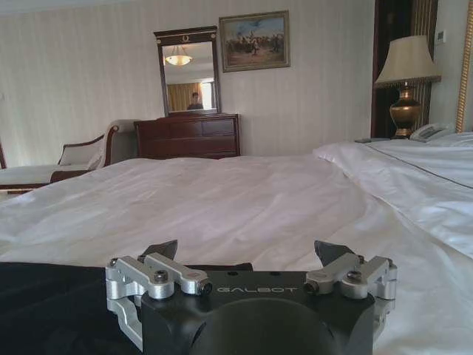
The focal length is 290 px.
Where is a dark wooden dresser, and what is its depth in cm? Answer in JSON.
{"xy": [193, 136], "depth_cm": 320.7}
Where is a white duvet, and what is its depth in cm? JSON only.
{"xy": [259, 211], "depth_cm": 69.7}
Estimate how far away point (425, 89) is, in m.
2.27
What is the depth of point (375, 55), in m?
3.23
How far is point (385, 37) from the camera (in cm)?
313.3
